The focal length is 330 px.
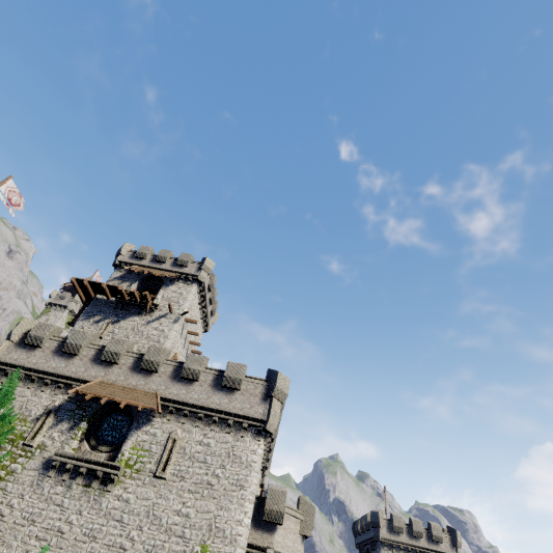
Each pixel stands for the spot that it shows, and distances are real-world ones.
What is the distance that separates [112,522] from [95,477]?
8.35ft

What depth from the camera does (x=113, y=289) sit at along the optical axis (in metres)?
33.9

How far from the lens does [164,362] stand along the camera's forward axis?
2411cm

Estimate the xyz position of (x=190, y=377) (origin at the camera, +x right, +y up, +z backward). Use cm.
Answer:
(-611, -713, -2329)

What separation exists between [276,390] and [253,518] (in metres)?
8.30

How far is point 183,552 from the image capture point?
57.4ft

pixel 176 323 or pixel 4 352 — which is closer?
pixel 4 352

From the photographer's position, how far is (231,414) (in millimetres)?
22127

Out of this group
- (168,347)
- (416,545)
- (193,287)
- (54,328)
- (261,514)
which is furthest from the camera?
(416,545)

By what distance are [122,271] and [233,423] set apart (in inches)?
937

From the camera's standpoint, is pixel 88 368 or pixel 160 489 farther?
pixel 88 368

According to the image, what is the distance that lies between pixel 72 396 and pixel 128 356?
419cm

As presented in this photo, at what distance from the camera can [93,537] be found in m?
17.5

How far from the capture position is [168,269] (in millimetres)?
37742

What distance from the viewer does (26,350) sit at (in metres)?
23.9

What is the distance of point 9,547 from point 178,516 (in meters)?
8.46

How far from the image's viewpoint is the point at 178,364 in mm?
24159

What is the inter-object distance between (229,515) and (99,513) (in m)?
7.17

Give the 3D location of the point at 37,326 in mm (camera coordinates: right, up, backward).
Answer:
(-18144, -3840, -24763)

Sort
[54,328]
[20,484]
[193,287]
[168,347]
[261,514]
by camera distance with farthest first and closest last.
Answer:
[193,287]
[168,347]
[54,328]
[261,514]
[20,484]

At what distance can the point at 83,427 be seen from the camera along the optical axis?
826 inches

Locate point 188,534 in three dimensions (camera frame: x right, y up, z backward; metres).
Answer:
(-4.79, -13.93, -17.98)
